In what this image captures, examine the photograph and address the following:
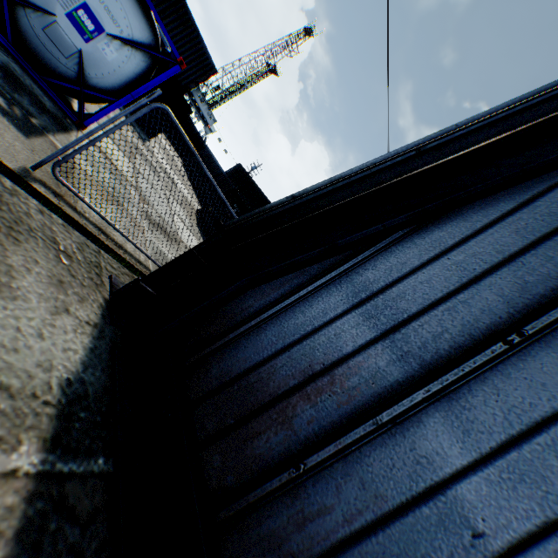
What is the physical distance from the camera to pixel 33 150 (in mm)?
4422

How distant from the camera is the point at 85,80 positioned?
647 centimetres

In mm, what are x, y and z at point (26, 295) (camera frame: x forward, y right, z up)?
(2209, -1998, -128)

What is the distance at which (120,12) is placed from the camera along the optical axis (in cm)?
596

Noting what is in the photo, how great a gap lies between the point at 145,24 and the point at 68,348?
24.9 ft

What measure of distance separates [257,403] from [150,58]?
8250 mm

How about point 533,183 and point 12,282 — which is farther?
point 533,183

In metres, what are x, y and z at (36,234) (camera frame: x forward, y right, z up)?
(2.68, -2.34, 0.43)

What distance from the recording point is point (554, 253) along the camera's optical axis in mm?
2209

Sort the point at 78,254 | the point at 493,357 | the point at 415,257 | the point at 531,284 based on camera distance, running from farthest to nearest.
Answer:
the point at 78,254 > the point at 415,257 > the point at 531,284 > the point at 493,357

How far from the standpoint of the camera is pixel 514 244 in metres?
2.35

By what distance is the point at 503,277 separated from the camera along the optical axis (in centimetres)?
224

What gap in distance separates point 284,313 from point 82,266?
2285 millimetres

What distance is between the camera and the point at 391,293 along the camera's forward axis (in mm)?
2484

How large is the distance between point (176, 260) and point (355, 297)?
6.60 ft

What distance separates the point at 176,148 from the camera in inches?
1204

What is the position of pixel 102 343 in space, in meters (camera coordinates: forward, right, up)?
(2.68, -1.69, -0.62)

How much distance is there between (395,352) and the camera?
220 centimetres

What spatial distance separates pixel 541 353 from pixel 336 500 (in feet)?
5.56

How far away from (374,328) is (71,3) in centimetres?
836

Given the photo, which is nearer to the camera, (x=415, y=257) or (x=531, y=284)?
(x=531, y=284)

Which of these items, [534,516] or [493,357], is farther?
[493,357]

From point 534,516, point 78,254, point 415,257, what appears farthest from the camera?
point 78,254
